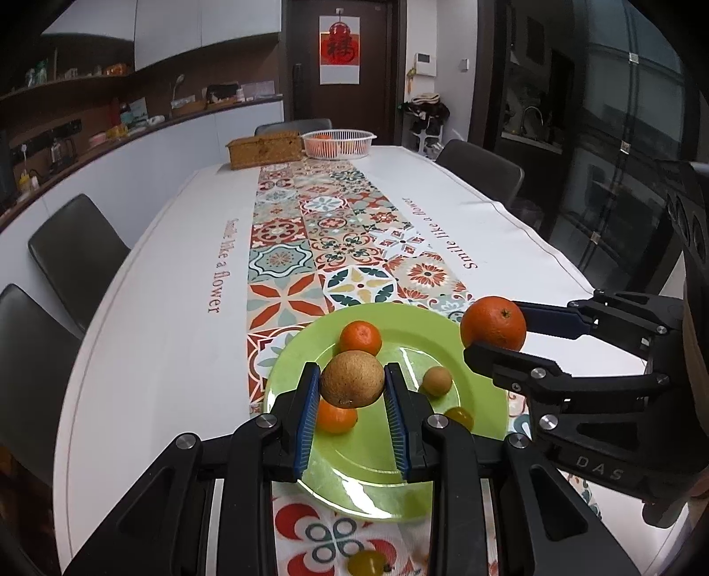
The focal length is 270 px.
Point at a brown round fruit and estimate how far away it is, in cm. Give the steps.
Pixel: (353, 379)
Opposite edges: (321, 379), (383, 379)
Size in the image = 383 - 321 = 62 px
Actual size ≈ 2.7 cm
Distance from the camera = focal length × actual size / size in the image = 270 × 2.7 / 62 = 11.8 cm
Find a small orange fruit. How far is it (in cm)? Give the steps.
Pixel: (363, 336)
Opposite edges: (340, 335), (381, 339)
Size in the image = √((381 - 340)² + (339 - 335)²) = 41 px
Actual size ≈ 3.9 cm
Distance from the camera = focal length × actual size / size in the image = 270 × 3.9 / 41 = 25.7 cm
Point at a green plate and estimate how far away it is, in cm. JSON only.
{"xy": [353, 475], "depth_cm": 18.3}
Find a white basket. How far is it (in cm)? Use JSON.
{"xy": [345, 145], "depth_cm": 83.8}
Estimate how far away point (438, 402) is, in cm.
23.3
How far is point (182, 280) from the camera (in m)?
0.374
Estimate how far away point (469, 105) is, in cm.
144.9
